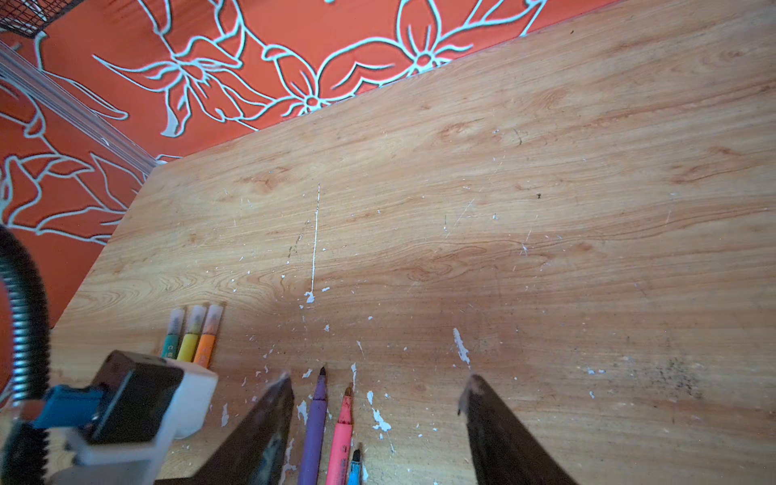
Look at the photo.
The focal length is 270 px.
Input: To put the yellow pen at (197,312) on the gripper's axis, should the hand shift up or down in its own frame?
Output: down
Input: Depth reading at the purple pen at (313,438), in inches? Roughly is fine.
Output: 9 inches
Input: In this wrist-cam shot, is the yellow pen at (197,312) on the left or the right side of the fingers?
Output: left
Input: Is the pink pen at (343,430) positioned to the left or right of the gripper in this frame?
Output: left
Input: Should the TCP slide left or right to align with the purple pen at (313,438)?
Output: left
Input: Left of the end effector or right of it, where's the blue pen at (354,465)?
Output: left
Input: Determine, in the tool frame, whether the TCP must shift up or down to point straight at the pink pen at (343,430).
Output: down
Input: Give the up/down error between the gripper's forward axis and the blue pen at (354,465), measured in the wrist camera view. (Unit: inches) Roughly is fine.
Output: 6 inches down
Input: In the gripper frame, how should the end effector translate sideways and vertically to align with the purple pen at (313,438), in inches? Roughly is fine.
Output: 2 inches left / 6 inches down
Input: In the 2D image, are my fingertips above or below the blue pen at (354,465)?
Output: above
